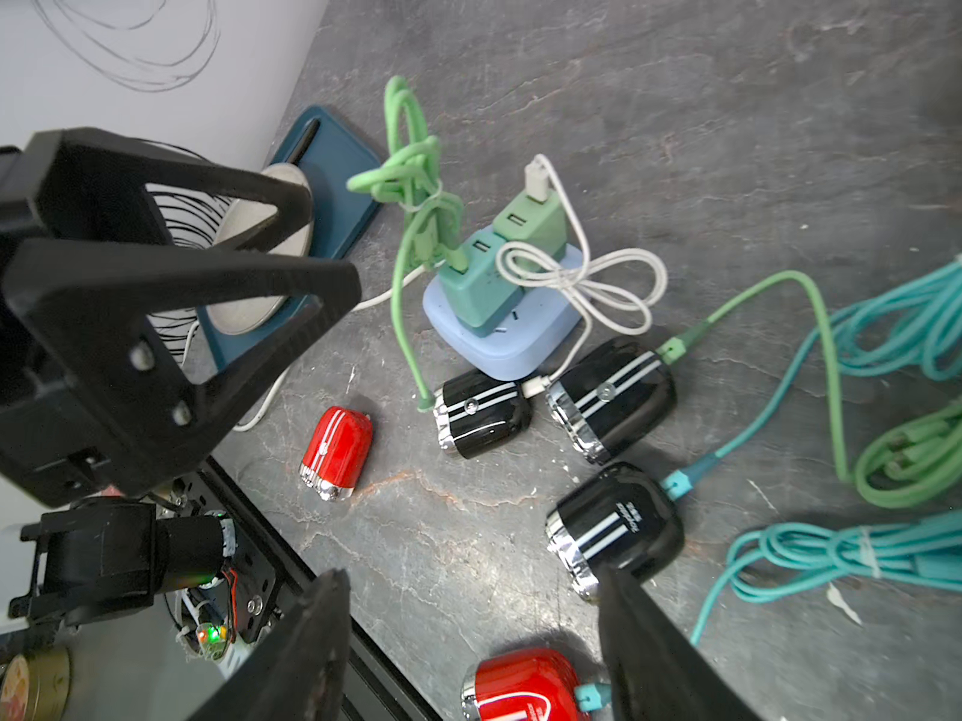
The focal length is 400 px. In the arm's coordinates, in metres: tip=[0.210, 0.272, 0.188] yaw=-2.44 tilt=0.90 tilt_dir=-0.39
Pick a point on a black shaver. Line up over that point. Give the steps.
Black shaver: at (614, 530)
Spot straight below the gripper: (613, 538)
Offset right in the picture ≈ 0.000 m
Offset up in the picture ≈ 0.004 m
Picture right, in the arm's axes = (cos(yaw), sin(yaw)) = (cos(-2.44), sin(-2.44)) = (-0.764, -0.645)
Picture up, in the arm's axes = (-sin(yaw), cos(yaw)) = (0.645, -0.764)
Move = offset right × picture right + offset up × picture up = 0.000 × (-0.764, -0.645) + 0.004 × (0.645, -0.764) = (0.003, -0.003) m
Target = tip + move = (0.210, 0.272) + (0.003, -0.003) = (0.213, 0.269) m
Distance to move = √(0.003² + (-0.003)²) = 0.004 m
Lined up before the move (within 0.02 m)? 0.004 < 0.02, so yes
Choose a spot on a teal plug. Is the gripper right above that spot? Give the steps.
Teal plug: at (593, 693)
Spot straight below the gripper: (613, 538)
Offset right in the picture ≈ -0.021 m
Offset up in the picture ≈ -0.075 m
Picture right, in the arm's axes = (cos(yaw), sin(yaw)) = (cos(-2.44), sin(-2.44)) = (-0.764, -0.645)
Picture up, in the arm's axes = (-sin(yaw), cos(yaw)) = (0.645, -0.764)
Move = offset right × picture right + offset up × picture up = -0.021 × (-0.764, -0.645) + (-0.075) × (0.645, -0.764) = (-0.032, 0.071) m
Target = tip + move = (0.210, 0.272) + (-0.032, 0.071) = (0.178, 0.343) m
Distance to move = √((-0.032)² + 0.071²) = 0.078 m
Lined up (within 0.02 m)? 0.078 ≥ 0.02, so no
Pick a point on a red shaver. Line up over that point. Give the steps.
Red shaver: at (523, 687)
Spot straight below the gripper: (613, 538)
Offset right in the picture ≈ -0.057 m
Offset up in the picture ≈ -0.075 m
Picture right, in the arm's axes = (cos(yaw), sin(yaw)) = (cos(-2.44), sin(-2.44)) = (-0.764, -0.645)
Picture up, in the arm's axes = (-sin(yaw), cos(yaw)) = (0.645, -0.764)
Move = offset right × picture right + offset up × picture up = -0.057 × (-0.764, -0.645) + (-0.075) × (0.645, -0.764) = (-0.005, 0.094) m
Target = tip + move = (0.210, 0.272) + (-0.005, 0.094) = (0.205, 0.366) m
Distance to move = √((-0.005)² + 0.094²) = 0.094 m
Lined up before the move (within 0.02 m)? 0.094 ≥ 0.02, so no
